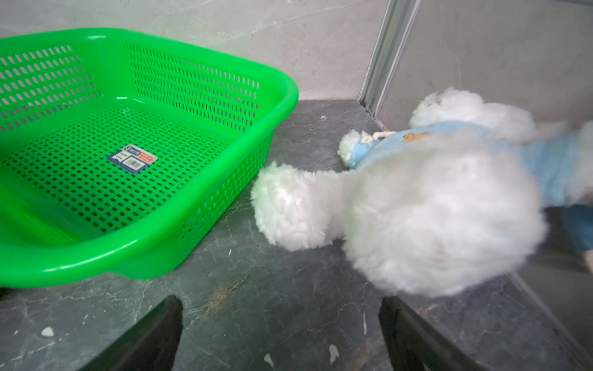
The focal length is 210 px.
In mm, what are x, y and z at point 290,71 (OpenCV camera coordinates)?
(8, -201, 394)

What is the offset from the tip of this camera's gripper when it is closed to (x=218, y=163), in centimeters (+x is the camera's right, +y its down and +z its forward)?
(-4.6, -6.4, 4.4)

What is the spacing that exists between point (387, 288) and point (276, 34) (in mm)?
388

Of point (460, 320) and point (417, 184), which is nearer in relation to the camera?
point (417, 184)

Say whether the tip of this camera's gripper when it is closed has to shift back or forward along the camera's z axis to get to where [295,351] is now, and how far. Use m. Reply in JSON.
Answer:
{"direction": "forward", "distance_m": 0.057}

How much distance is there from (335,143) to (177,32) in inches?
11.98

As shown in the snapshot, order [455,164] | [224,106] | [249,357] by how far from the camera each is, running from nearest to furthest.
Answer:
1. [455,164]
2. [249,357]
3. [224,106]

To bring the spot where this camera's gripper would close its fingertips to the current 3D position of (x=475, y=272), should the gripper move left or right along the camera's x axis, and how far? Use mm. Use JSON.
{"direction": "right", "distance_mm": 69}

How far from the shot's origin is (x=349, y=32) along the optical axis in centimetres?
36.7

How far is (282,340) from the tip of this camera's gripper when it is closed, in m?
0.084

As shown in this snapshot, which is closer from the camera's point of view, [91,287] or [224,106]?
[91,287]

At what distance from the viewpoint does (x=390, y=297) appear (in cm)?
8.9

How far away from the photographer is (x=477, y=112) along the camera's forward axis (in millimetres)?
209

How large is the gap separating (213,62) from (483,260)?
0.300m

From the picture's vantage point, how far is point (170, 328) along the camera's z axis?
83 mm

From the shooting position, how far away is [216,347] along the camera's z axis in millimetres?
150

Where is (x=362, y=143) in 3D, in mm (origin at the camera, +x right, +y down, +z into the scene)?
(93, -49, 254)

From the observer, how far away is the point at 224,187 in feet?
0.606

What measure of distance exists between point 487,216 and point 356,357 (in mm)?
136

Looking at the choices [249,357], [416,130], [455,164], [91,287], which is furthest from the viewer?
[416,130]

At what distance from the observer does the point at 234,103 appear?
10.91 inches

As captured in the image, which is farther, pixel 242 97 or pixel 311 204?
pixel 242 97

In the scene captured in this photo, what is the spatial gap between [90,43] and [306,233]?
375 mm

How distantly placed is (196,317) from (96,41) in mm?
361

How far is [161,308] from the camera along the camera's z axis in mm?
81

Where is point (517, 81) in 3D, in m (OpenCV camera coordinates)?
(0.261, -0.110, 0.233)

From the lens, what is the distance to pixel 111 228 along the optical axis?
0.199 metres
